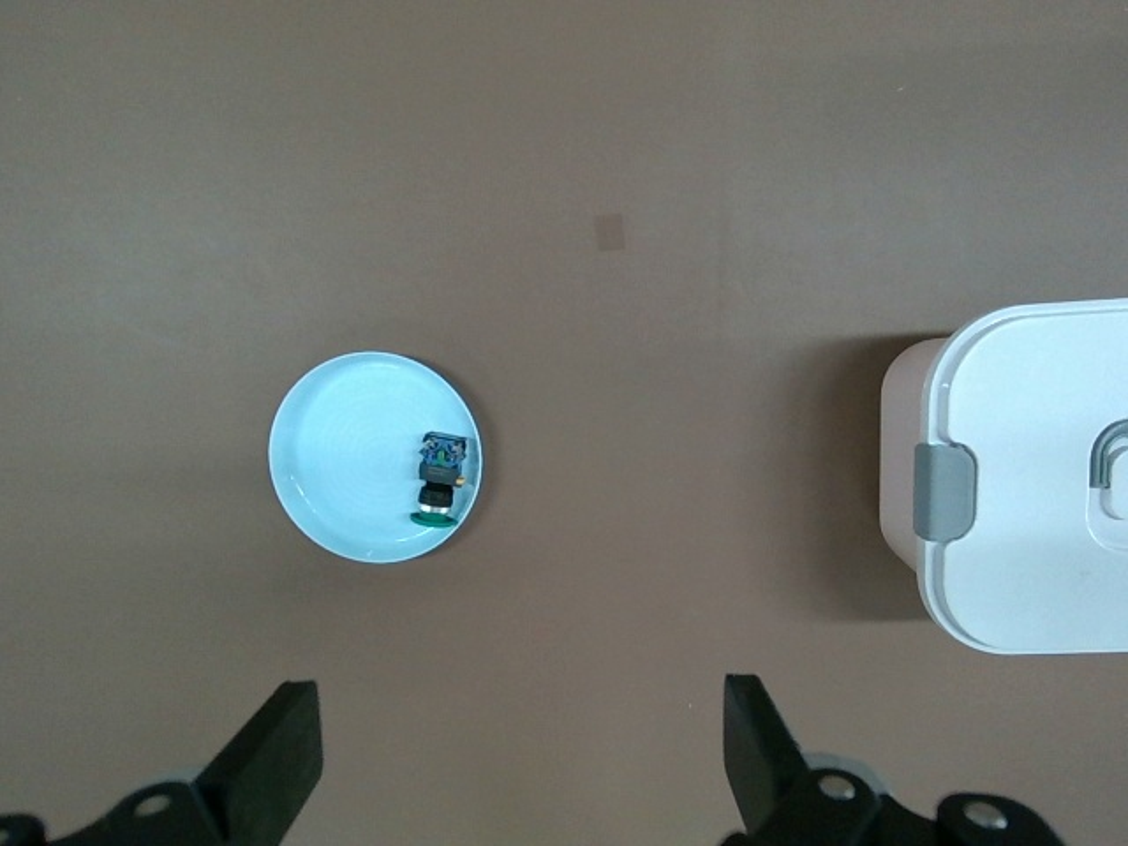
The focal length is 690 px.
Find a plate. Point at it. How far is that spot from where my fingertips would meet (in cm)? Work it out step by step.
Where the fingertips would meet: pixel (527, 688), depth ≈ 16.4 cm
Plate: pixel (349, 427), depth ≈ 59.7 cm
Forward = object depth - fingertip depth = 59.7 - 16.4 = 43.3 cm
Right of the fingertips ≈ -18.2 cm
Down from the fingertips ≈ -6.5 cm
Straight-line distance = √(forward² + right² + down²) = √(43.3² + (-18.2)² + (-6.5)²) = 47.4 cm
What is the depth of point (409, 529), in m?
0.61
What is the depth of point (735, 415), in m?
0.59
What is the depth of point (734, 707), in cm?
13.9
